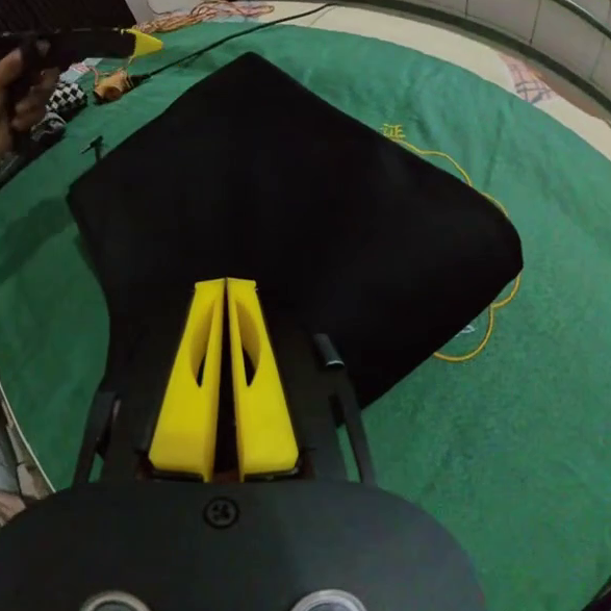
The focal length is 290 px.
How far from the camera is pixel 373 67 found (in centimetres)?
44.0

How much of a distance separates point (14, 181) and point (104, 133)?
0.307 m

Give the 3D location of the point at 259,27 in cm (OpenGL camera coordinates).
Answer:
(-6.6, 70.2, -53.5)

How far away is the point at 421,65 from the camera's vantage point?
0.435 m

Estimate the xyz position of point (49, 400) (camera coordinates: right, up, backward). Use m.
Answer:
(-0.315, -0.129, -0.262)

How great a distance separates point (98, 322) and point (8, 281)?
261mm

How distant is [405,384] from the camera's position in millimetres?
280

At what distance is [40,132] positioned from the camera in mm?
426

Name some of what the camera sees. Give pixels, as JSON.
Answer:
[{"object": "black pants", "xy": [290, 210]}]

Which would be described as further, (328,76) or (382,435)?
(328,76)

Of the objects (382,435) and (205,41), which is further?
(205,41)

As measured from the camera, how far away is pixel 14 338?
0.953 ft

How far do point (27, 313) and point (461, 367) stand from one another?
580 millimetres

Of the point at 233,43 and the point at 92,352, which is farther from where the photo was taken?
the point at 233,43

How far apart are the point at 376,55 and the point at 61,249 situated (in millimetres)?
684

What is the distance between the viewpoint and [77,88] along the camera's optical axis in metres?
0.466

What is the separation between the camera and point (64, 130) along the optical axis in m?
0.479

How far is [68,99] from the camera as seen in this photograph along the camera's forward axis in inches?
18.17
